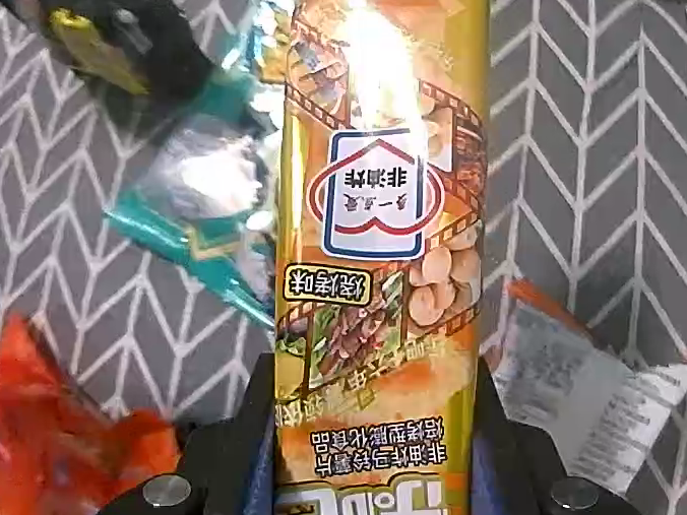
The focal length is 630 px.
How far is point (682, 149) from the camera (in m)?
0.290
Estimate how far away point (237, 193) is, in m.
0.290
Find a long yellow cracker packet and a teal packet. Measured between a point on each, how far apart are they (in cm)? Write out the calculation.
Long yellow cracker packet: at (382, 187), depth ≈ 11.1 cm
Teal packet: at (206, 196), depth ≈ 29.2 cm
Difference in the image plane ≈ 8.0 cm
Depth difference = 29.2 − 11.1 = 18.1 cm
Total distance = √(difference in the image plane² + depth difference²) = √(8.0² + 18.1²) = 19.8 cm
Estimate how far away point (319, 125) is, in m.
0.116
